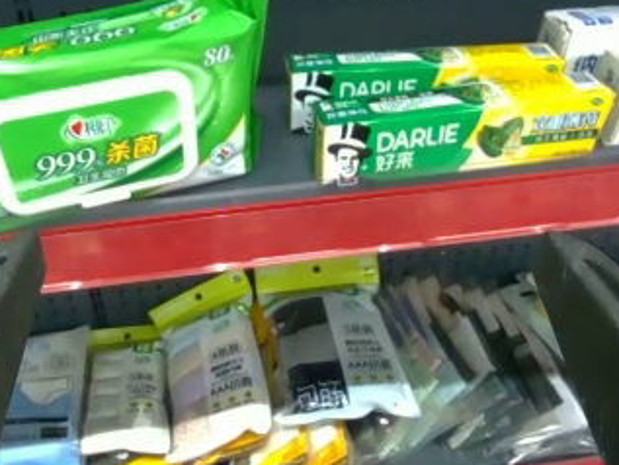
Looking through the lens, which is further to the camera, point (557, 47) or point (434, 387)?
point (434, 387)

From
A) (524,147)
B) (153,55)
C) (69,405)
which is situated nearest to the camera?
(153,55)

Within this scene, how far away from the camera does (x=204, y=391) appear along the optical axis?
734mm

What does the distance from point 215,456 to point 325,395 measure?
14.6 centimetres

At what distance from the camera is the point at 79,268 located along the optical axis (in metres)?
0.39

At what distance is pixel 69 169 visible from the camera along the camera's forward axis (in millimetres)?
352

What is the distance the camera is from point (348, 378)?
73.9 centimetres

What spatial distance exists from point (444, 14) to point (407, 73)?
0.851 ft

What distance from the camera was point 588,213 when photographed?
0.49 metres

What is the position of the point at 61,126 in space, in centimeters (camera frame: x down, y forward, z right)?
(-5.7, 33.5, -13.3)

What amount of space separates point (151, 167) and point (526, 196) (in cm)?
26.1

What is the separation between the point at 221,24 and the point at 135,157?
89 millimetres

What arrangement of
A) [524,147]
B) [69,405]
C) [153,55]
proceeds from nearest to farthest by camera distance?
[153,55] → [524,147] → [69,405]

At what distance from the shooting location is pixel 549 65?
1.595 feet

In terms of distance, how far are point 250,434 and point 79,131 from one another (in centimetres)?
47.7

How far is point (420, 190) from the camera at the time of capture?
445 mm

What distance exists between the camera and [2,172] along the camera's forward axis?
0.34 metres

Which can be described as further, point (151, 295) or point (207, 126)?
point (151, 295)

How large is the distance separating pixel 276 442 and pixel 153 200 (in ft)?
1.38

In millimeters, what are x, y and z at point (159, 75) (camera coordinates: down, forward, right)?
(-85, 348, -82)

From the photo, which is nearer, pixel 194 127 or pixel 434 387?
pixel 194 127

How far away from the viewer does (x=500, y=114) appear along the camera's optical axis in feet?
1.45

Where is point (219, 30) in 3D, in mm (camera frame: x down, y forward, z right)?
(-111, 356, -50)
